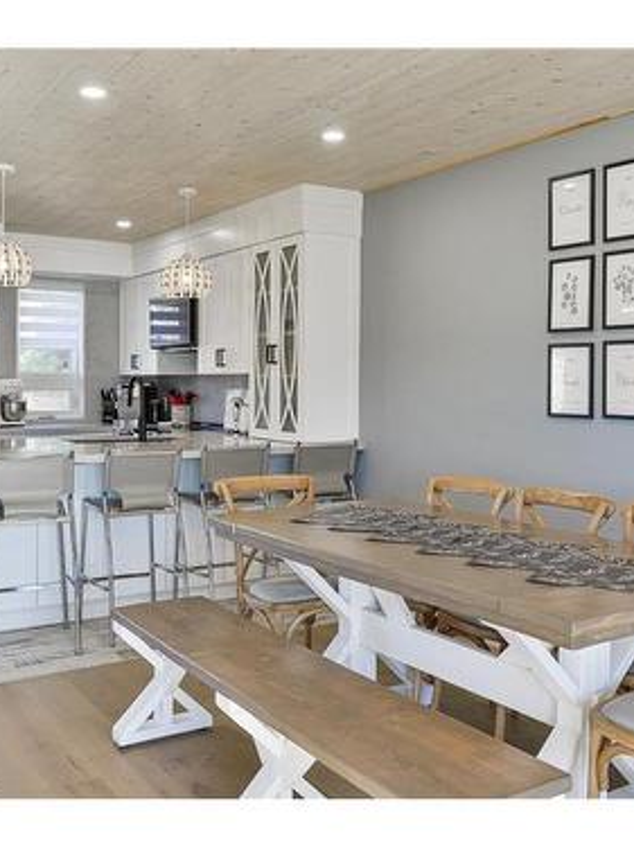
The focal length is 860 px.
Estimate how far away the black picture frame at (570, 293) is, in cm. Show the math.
Edges: (571, 258), (570, 332)
Physical size ≈ 36.9 cm
Apparent size = √((571 − 570)² + (332 − 258)²) = 74 px
Depth = focal length × physical size / apparent size = 860 × 36.9 / 74 = 428.8 cm
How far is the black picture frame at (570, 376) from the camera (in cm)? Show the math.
Edges: (570, 343), (570, 418)
Physical size ≈ 36.6 cm
Apparent size = 418 − 343 = 75 px
Depth = focal length × physical size / apparent size = 860 × 36.6 / 75 = 419.7 cm
